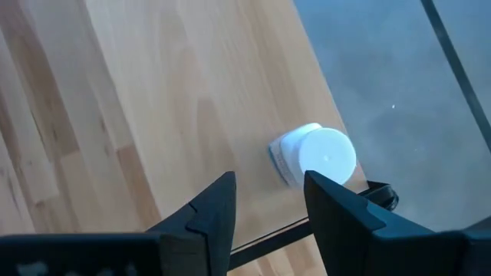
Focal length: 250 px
> Along the approach direction, how far is the white bottle located at (316, 156) past the fingertips?
4.8 centimeters
> sideways offset the white bottle located at (316, 156) vs gripper
right: 3.1 centimeters
